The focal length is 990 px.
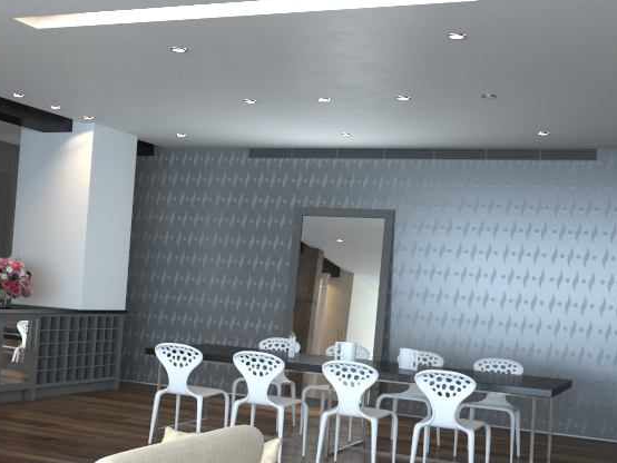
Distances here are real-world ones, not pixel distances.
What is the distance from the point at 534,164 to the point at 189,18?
558 cm

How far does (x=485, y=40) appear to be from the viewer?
6.45 m

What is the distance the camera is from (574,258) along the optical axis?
1059 centimetres

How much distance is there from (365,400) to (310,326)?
2622 millimetres

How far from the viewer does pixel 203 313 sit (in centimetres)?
1208

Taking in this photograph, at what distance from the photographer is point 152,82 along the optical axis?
27.4 ft

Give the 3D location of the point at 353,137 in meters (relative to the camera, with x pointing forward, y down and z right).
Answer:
(10.75, -1.01, 0.48)

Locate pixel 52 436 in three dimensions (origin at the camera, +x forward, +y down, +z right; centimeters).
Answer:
(783, 166, -206)

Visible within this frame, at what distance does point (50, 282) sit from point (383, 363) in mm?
4109

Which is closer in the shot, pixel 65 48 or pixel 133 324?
pixel 65 48

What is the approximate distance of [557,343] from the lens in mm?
10579

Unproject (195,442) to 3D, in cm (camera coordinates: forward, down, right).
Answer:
(245, 53, -28)

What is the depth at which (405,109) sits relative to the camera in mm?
8971

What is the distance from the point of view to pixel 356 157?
11.7 meters

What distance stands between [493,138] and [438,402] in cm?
400

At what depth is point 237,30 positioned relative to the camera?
6480 millimetres

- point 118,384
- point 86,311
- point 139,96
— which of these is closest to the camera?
point 139,96

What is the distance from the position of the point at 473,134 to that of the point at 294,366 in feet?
11.3

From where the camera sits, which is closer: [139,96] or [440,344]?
[139,96]

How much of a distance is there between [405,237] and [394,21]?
5352 mm

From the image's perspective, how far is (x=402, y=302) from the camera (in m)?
11.2

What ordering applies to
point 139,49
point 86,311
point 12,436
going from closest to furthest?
point 139,49, point 12,436, point 86,311

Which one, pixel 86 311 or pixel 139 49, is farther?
pixel 86 311
